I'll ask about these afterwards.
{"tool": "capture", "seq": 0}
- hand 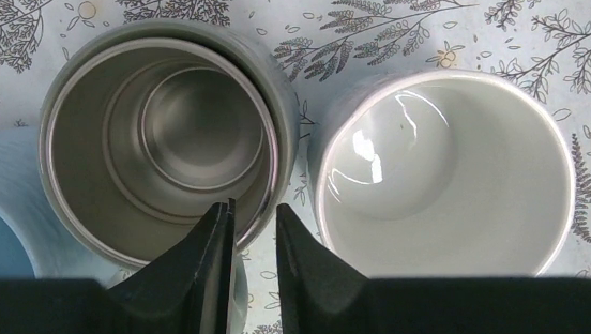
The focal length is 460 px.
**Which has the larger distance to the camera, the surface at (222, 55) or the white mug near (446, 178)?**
The white mug near (446, 178).

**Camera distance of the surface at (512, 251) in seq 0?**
177 millimetres.

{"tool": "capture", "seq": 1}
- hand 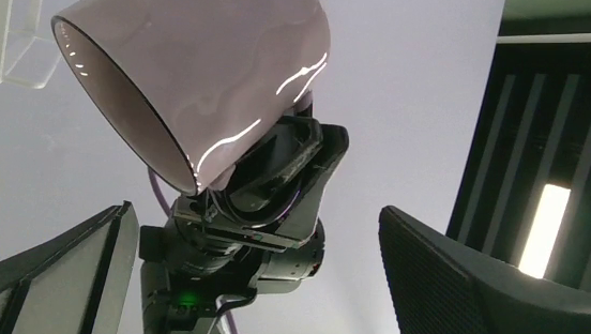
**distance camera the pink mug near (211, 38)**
161 millimetres.

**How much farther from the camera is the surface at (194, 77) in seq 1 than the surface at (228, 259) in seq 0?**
28 millimetres.

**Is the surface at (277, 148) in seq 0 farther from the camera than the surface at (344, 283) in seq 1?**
No.

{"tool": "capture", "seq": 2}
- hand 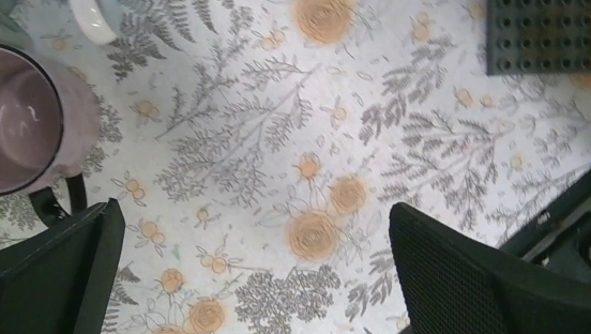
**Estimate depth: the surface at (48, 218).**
270 millimetres.

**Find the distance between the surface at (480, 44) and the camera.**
369 millimetres.

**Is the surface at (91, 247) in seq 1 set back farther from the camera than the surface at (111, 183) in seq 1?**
No.

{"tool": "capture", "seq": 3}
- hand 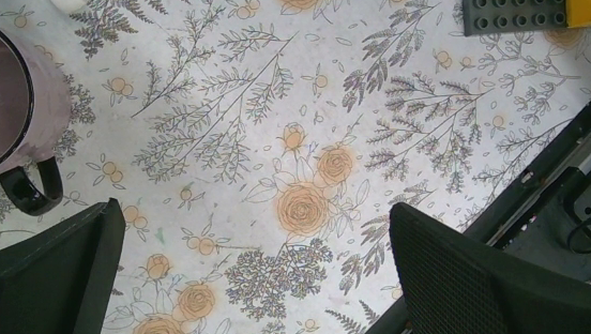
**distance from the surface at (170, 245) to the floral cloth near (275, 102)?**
133 millimetres.

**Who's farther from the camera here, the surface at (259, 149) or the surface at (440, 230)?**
The surface at (259, 149).

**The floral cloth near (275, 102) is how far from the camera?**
345 millimetres.

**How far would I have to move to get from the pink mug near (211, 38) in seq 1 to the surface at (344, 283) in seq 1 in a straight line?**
861 millimetres.

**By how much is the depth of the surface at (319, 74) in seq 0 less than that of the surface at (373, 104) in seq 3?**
124 millimetres.

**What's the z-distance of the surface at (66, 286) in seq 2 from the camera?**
103 millimetres.

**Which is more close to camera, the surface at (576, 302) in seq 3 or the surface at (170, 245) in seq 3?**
The surface at (576, 302) in seq 3.

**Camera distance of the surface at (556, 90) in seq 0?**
241 millimetres.

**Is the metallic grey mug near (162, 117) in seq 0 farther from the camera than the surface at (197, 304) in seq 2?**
No.

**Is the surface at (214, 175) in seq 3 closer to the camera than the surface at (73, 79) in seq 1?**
Yes.

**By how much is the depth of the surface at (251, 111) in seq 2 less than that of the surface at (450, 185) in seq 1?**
664 millimetres.

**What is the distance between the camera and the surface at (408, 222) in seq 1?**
122 millimetres.

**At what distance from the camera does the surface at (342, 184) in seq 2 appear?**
367 millimetres.

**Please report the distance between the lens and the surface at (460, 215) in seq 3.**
382 millimetres.

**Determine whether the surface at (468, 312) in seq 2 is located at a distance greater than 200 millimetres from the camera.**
No.

